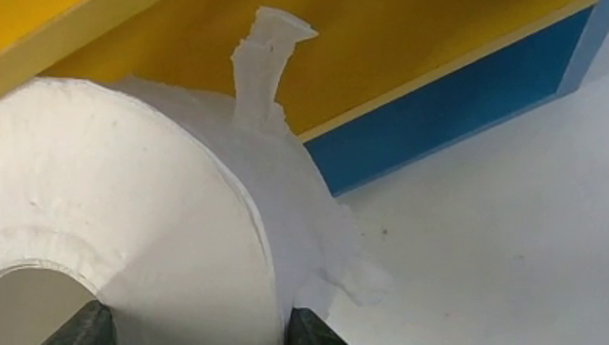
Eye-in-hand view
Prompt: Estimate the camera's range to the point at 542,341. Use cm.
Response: The distance between the lens and the point at 542,341 is 34.6 centimeters.

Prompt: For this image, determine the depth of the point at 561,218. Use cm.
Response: From the lens, the point at 561,218 is about 35.3 centimeters away.

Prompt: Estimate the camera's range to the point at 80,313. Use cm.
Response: The camera depth at the point at 80,313 is 12.7 centimeters.

